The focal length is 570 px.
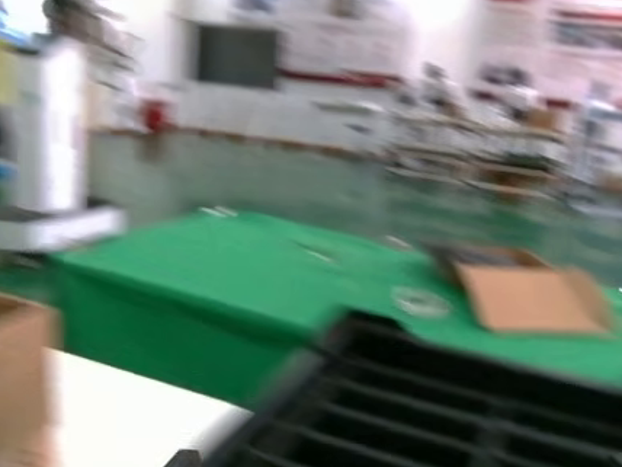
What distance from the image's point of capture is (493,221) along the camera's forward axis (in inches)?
215.37

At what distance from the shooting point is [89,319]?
115.5 cm

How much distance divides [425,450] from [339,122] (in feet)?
23.829

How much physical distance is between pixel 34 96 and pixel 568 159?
5.381m

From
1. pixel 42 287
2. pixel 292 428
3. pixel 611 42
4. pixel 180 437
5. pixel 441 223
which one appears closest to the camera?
pixel 292 428

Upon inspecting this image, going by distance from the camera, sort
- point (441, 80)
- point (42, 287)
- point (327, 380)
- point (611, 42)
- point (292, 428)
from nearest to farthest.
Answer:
1. point (292, 428)
2. point (327, 380)
3. point (42, 287)
4. point (611, 42)
5. point (441, 80)

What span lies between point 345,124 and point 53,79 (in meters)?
4.835

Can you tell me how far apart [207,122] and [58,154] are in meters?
5.079

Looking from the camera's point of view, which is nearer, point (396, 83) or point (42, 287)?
point (42, 287)

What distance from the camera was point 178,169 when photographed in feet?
21.068

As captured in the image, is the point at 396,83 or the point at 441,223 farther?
the point at 396,83

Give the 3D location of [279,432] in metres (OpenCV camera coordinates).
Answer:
(-0.021, 0.140, 0.405)

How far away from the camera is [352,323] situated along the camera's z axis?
0.533 metres

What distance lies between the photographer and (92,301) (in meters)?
1.145

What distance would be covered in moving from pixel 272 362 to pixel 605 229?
554.4cm

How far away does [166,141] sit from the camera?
793.5cm

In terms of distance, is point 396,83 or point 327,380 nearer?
point 327,380

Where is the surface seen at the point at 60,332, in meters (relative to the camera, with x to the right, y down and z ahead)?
(-0.495, 0.196, 1.187)

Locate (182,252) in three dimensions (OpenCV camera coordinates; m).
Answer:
(-0.279, 0.041, 1.288)

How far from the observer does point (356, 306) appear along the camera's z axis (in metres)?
1.074

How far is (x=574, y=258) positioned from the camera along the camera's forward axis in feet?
15.008

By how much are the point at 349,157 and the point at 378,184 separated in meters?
0.764

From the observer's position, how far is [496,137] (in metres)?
6.523
